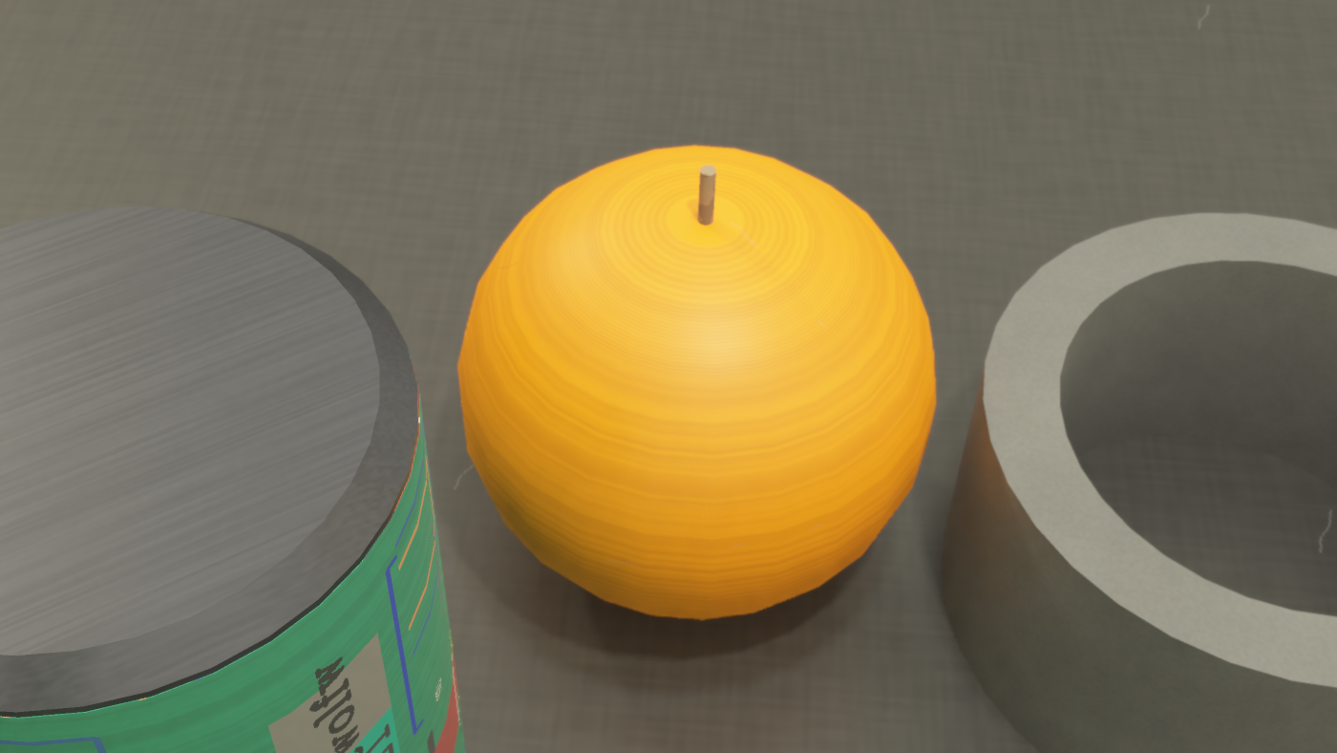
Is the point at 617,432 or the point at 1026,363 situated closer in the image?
the point at 617,432

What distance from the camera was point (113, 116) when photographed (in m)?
0.39

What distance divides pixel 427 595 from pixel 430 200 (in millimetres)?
183

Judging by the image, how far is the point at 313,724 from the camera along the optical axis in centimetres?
18.9

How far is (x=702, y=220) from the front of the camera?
26.1cm

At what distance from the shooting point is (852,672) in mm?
296

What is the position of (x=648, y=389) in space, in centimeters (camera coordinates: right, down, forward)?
(-0.3, 0.2, 25.1)

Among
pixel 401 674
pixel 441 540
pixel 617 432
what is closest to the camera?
pixel 401 674

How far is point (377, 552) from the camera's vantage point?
184mm

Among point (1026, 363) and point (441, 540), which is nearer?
point (1026, 363)

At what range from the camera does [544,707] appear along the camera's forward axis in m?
0.29

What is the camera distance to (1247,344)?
0.31 meters

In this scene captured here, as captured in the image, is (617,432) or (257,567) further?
(617,432)

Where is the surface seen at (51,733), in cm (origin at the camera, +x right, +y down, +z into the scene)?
(-6.2, 3.6, 17.0)

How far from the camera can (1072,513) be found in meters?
0.26

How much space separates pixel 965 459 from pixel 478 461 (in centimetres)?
8.4

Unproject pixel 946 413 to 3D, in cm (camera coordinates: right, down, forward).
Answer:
(5.6, 0.7, 33.7)

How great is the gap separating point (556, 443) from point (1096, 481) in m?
0.12

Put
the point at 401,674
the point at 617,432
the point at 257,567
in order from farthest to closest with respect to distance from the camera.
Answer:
1. the point at 617,432
2. the point at 401,674
3. the point at 257,567

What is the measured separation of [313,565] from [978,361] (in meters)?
0.20

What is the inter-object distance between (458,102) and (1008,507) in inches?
7.45

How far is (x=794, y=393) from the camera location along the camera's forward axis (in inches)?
9.95

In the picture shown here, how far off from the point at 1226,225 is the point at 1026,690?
0.09 meters
